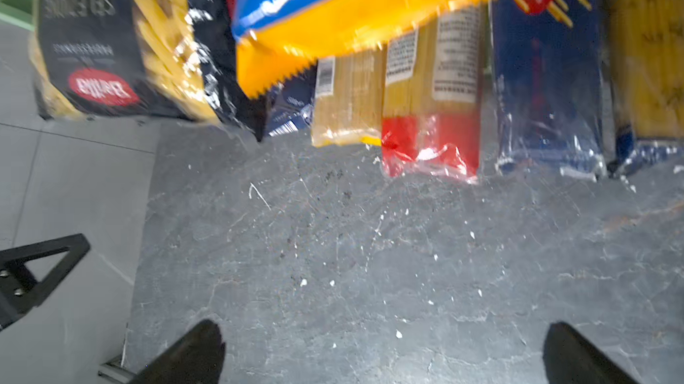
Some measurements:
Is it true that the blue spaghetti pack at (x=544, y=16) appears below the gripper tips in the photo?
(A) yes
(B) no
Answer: (B) no
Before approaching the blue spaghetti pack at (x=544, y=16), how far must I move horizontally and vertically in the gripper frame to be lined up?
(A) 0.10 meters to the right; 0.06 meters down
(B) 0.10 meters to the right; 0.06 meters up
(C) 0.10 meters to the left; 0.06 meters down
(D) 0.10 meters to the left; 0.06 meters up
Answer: (B) 0.10 meters to the right; 0.06 meters up
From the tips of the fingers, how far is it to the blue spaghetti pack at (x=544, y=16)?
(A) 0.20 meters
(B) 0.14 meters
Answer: (A) 0.20 meters
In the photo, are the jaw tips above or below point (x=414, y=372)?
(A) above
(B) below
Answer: (A) above
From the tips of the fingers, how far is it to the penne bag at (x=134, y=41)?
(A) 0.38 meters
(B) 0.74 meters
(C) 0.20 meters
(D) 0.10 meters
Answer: (C) 0.20 meters
